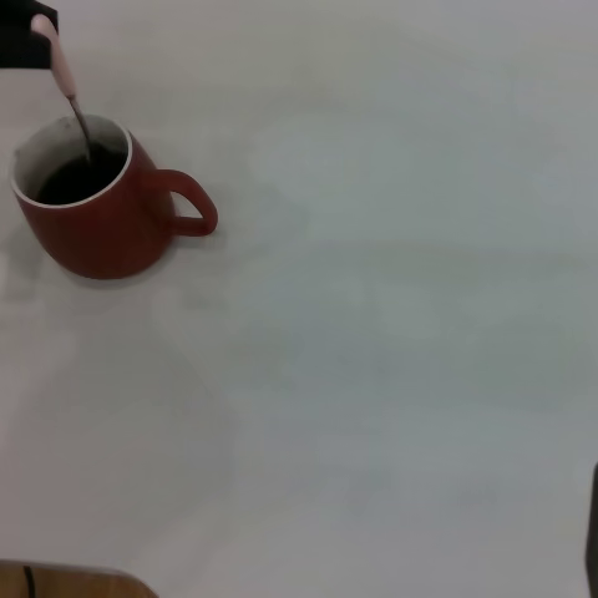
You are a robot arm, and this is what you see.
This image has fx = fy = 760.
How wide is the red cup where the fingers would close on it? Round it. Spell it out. nine centimetres
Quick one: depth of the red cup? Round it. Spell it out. fifty-two centimetres
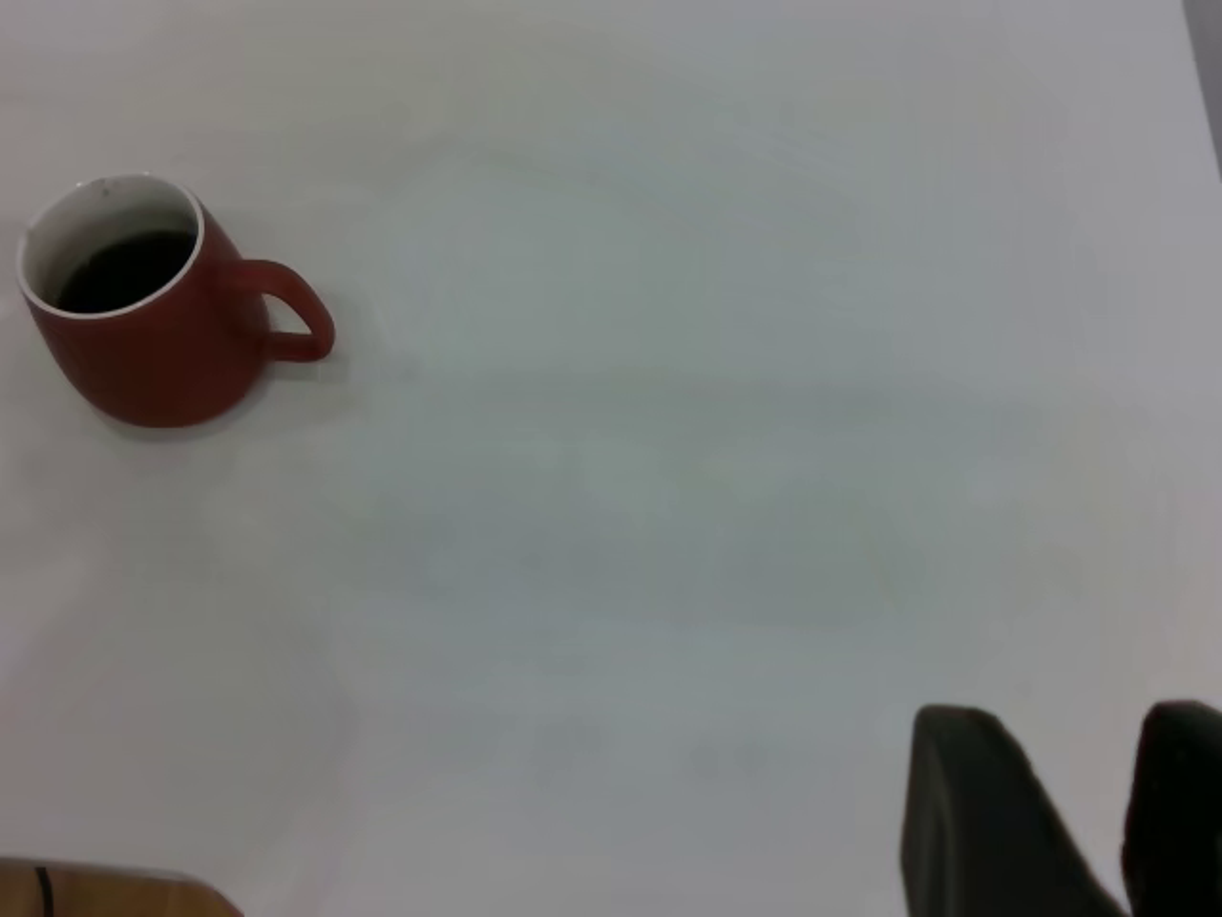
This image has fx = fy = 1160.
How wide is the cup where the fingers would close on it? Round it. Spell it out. nine centimetres
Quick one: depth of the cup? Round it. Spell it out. fifty centimetres
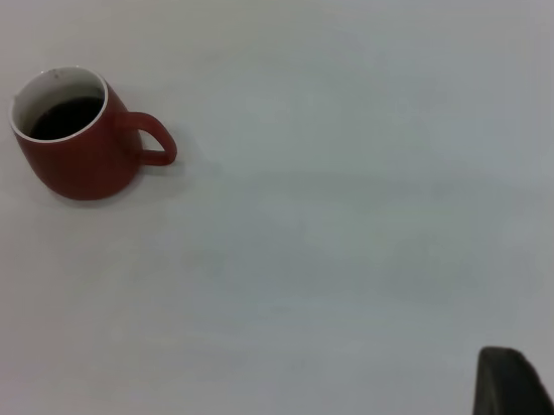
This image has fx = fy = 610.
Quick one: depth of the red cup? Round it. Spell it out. fifty-two centimetres
